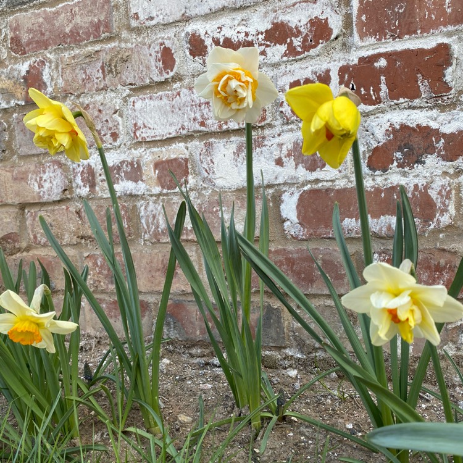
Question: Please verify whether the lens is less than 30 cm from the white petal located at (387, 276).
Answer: No.

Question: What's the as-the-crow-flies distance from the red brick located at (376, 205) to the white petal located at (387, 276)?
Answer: 39.9 cm.

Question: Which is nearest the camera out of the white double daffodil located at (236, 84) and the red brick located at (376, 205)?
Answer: The white double daffodil.

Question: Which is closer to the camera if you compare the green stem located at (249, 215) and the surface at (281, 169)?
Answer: The green stem located at (249, 215).

